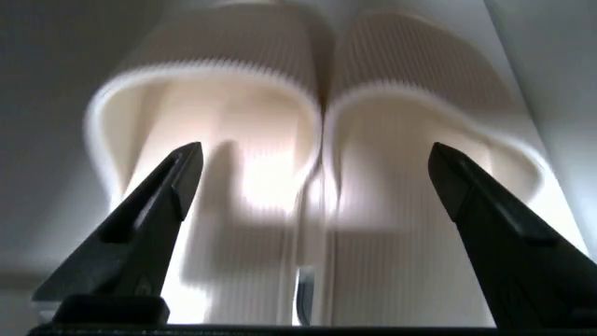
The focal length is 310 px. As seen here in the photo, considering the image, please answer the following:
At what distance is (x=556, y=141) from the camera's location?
0.231m

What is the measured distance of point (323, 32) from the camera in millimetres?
218
